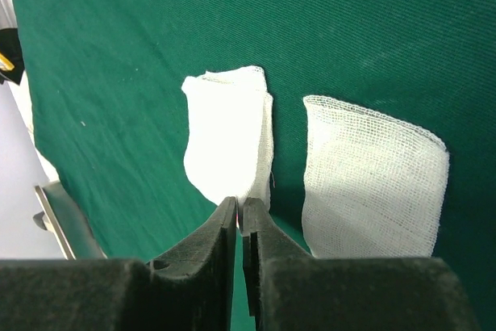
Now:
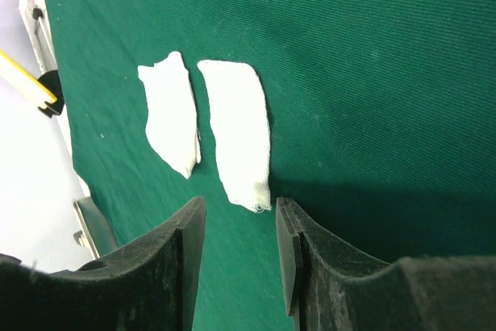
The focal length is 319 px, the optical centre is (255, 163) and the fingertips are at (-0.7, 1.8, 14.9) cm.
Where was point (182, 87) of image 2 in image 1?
[256, 115]
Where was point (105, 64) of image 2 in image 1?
[99, 41]
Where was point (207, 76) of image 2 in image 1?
[316, 118]
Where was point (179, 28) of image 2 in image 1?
[269, 34]
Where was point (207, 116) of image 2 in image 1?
[298, 166]
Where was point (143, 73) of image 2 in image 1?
[190, 86]
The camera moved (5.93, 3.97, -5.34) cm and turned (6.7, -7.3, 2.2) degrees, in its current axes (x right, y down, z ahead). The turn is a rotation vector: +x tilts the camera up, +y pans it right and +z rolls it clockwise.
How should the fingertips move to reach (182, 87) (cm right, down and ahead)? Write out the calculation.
Same point in image 1: (256, 115)
Lens distortion: small
Without the rotation = (256, 115) rotated by (-6.7, 7.3, -2.2) degrees = (296, 152)
Parallax in x = 296 - 182 = 114 px
Pixels from centre = 296 - 255 = 41 px
Depth = (focal length · move right - pixels from centre · move ahead) / parallax = (319 · 5.93 - 41 · (-5.34)) / 114 = (1891.67 - (-218.94)) / 114 = 2110.61 / 114 = 18.5 cm
Right of the camera = (x - centre x) · depth / focal length = (182 - 255) · 18.5 / 319 = -4.2 cm
Down from the camera = (y - centre y) · depth / focal length = (87 - 163) · 18.5 / 319 = -4.4 cm
Offset = (right, down, depth) - fingertips = (-4.2, -4.4, 18.5) - (-0.7, 1.8, 14.9) = (-3.5, -6.2, 3.6) cm
Between the fingers? no
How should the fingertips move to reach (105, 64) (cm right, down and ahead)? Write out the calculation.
Same point in image 1: (99, 41)
Lens distortion: small
Without the rotation = (99, 41) rotated by (-6.7, 7.3, -2.2) degrees = (148, 92)
Parallax in x = 148 - 105 = 43 px
Pixels from centre = 148 - 255 = -107 px
Depth = (focal length · move right - pixels from centre · move ahead) / parallax = (319 · 5.93 - (-107) · (-5.34)) / 43 = (1891.67 - 571.38) / 43 = 1320.29 / 43 = 30.7 cm
Right of the camera ≈ -14.6 cm
Down from the camera ≈ -9.7 cm
Offset = (right, down, depth) - fingertips = (-14.6, -9.7, 30.7) - (-0.7, 1.8, 14.9) = (-13.9, -11.5, 15.8) cm
Between the fingers? no
